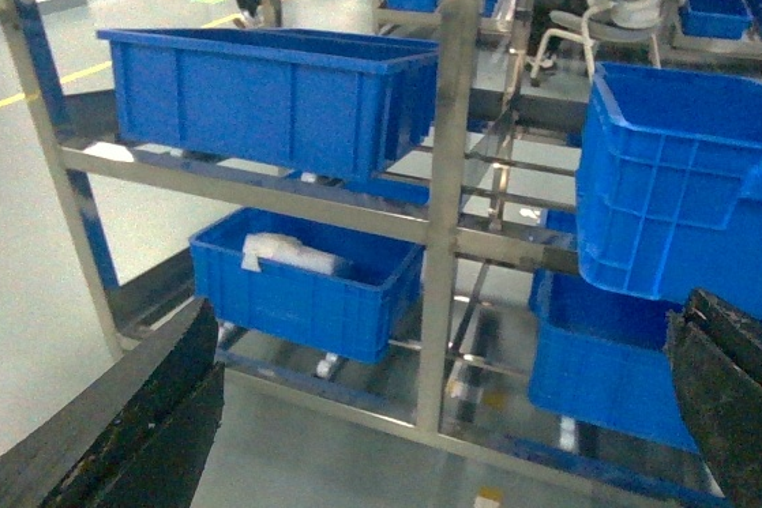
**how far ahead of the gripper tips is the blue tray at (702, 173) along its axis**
33.6cm

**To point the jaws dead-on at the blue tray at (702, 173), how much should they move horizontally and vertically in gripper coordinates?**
25.5cm right, then 15.4cm down

